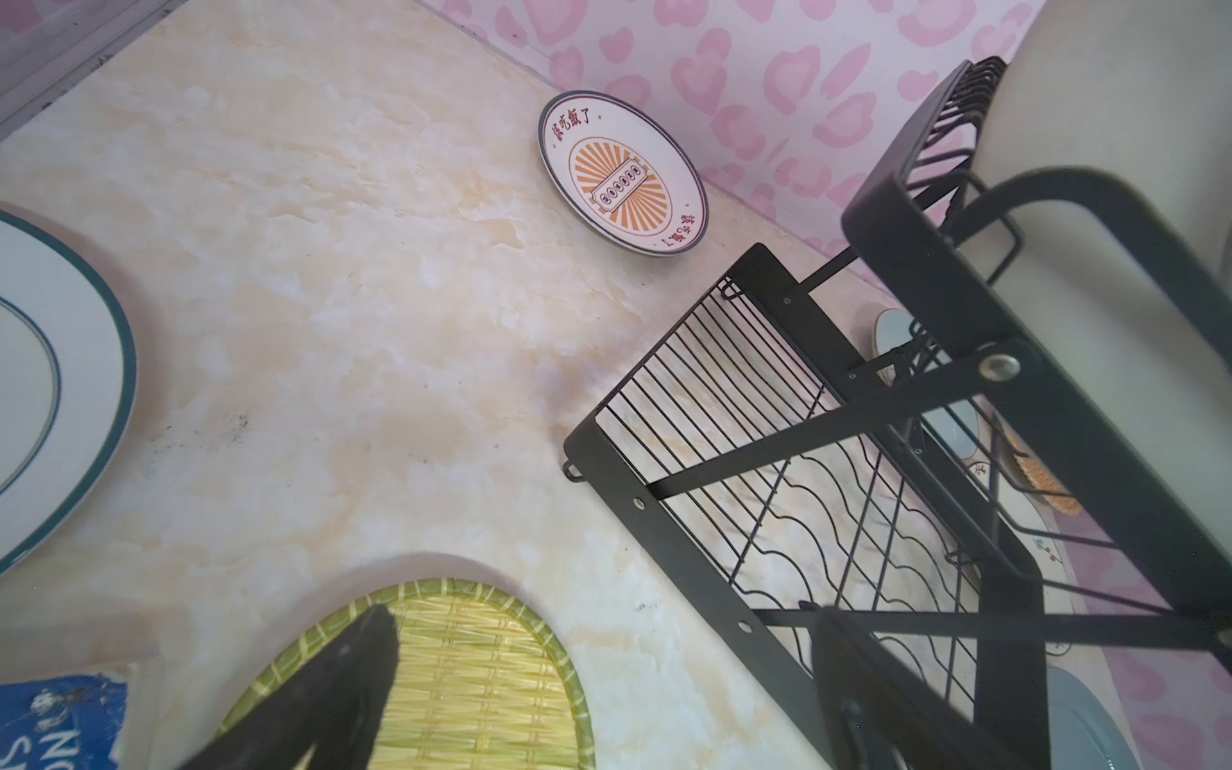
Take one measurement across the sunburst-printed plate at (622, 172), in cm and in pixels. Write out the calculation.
True size ≈ 19.9 cm
Opposite edges: (552, 100), (692, 245)
Size in pixels = √((692 − 552)² + (245 − 100)²) = 202 px
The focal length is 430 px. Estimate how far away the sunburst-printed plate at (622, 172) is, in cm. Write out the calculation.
Distance = focal length × true size ÷ size in pixels = 430 × 19.9 ÷ 202 = 42.4 cm
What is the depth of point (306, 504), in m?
0.24
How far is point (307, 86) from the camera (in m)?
0.34
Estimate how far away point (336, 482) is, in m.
0.25
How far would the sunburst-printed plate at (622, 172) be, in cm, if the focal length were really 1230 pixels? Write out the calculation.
Distance = focal length × true size ÷ size in pixels = 1230 × 19.9 ÷ 202 = 121.2 cm
